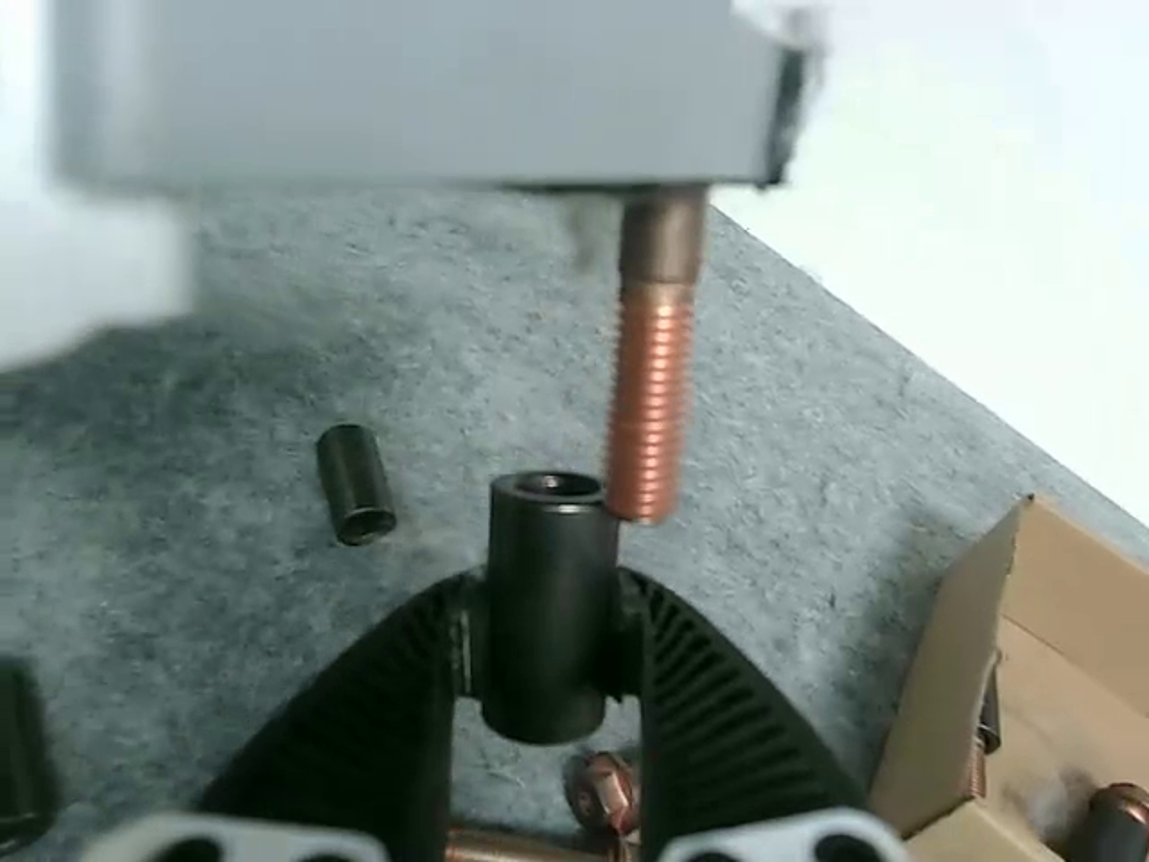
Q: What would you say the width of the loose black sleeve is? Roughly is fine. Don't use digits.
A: Seventeen millimetres
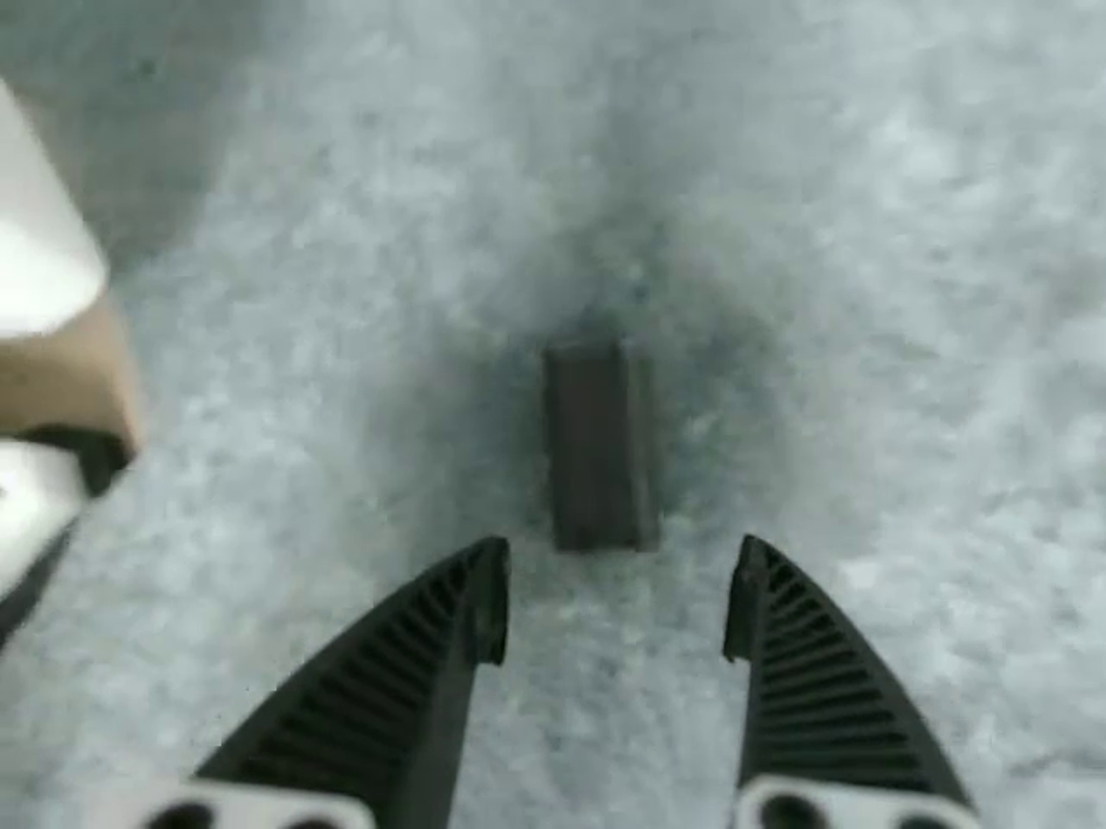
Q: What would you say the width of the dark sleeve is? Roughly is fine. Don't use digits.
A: Nineteen millimetres
